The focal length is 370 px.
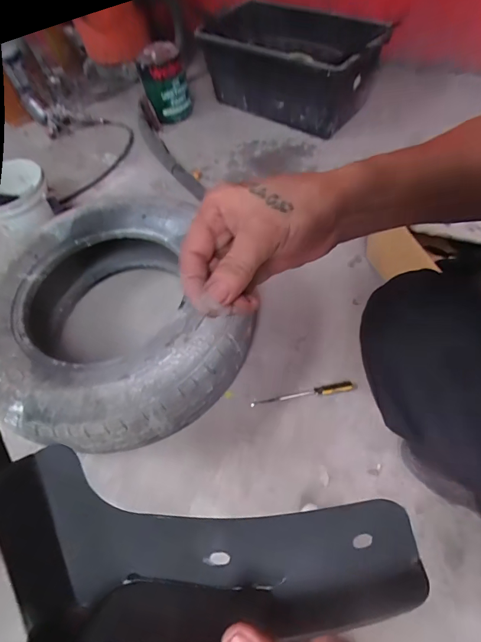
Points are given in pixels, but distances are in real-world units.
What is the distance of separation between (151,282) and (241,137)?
642mm

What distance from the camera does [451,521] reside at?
63.8 cm

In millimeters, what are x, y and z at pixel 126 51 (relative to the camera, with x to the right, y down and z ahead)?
(-435, -1025, 1421)

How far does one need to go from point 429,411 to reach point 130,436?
0.483 meters

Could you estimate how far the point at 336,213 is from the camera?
25.9 cm

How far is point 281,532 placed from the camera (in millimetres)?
231

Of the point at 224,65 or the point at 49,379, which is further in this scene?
the point at 224,65

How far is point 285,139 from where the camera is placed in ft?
4.003

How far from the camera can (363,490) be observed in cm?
69.3

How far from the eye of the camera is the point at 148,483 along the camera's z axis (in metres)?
0.743

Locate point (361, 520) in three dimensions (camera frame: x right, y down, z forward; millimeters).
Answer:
(76, 124, 232)

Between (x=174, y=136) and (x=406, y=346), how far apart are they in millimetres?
1101

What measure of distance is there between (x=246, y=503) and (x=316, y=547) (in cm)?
51.1

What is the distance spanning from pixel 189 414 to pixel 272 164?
2.763 feet

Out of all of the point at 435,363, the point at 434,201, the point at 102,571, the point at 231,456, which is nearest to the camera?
the point at 102,571

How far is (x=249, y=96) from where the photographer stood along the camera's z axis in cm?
117.1

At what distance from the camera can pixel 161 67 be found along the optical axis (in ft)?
3.706

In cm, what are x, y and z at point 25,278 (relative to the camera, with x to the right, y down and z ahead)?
(-46.6, -9.1, 80.7)

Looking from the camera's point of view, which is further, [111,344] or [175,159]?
[175,159]

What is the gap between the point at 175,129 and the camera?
119.6 cm

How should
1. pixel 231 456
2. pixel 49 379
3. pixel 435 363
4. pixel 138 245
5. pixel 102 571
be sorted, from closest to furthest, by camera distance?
pixel 102 571
pixel 435 363
pixel 49 379
pixel 231 456
pixel 138 245

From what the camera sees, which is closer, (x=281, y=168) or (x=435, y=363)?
(x=435, y=363)

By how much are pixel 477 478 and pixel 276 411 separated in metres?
0.444
